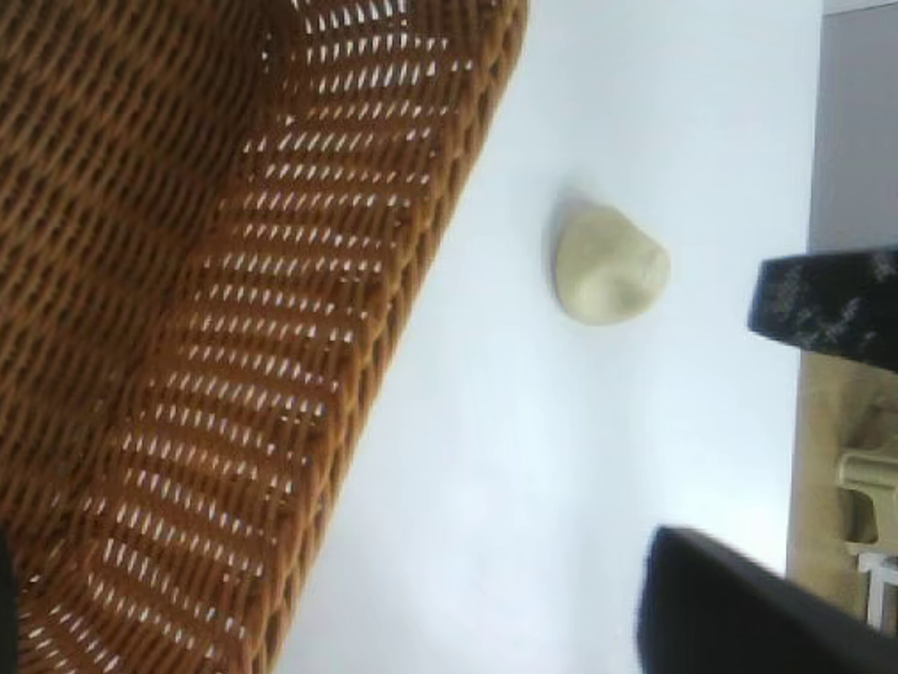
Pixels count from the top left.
width of the pastry in scene = 0.055 meters.
